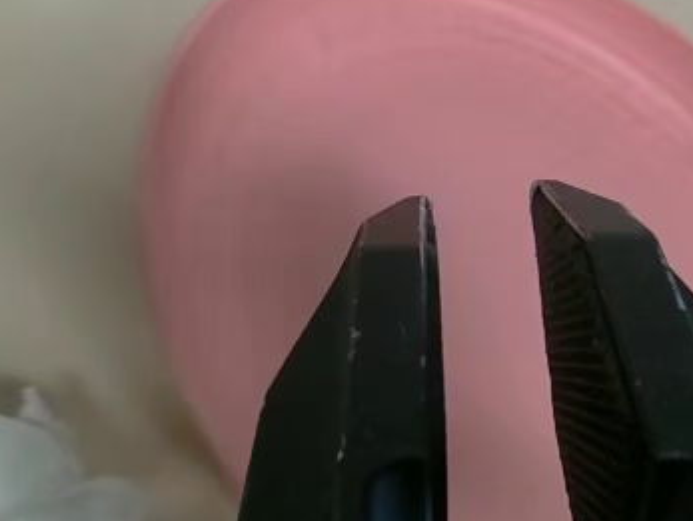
Need to know if the point at (56, 340) is further from the camera than the point at (344, 108).
Answer: no
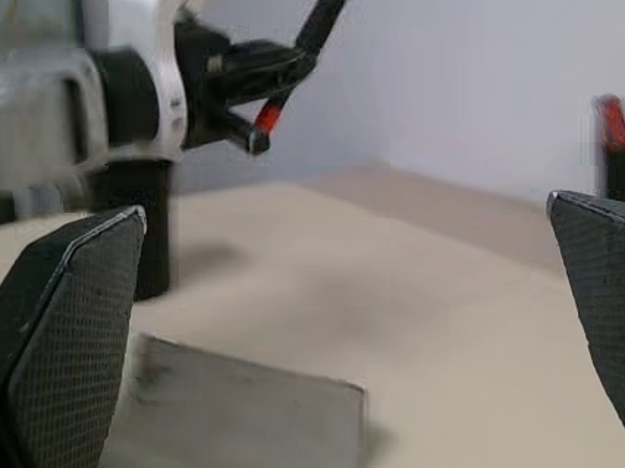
Need to know if the point at (18, 317) is further from the camera than the point at (90, 132).
Answer: no
